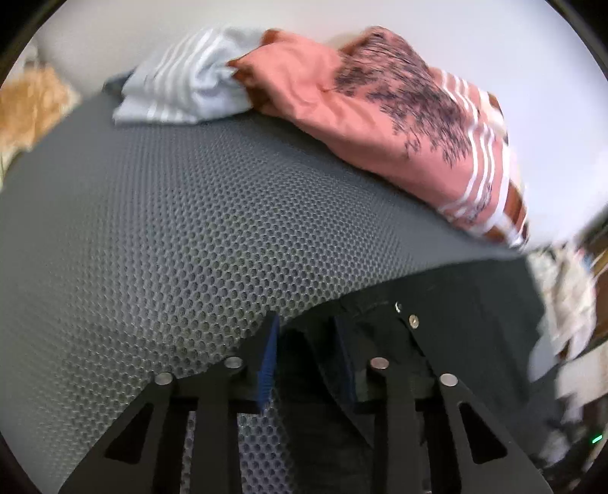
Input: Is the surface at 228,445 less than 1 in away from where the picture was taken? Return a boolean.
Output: False
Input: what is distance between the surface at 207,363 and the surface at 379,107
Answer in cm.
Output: 25.0 cm
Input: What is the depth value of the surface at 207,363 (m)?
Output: 0.105 m
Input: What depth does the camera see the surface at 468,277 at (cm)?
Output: 22.3 cm
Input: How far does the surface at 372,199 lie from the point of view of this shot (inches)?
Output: 8.9 in
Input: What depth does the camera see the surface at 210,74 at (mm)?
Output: 155 mm
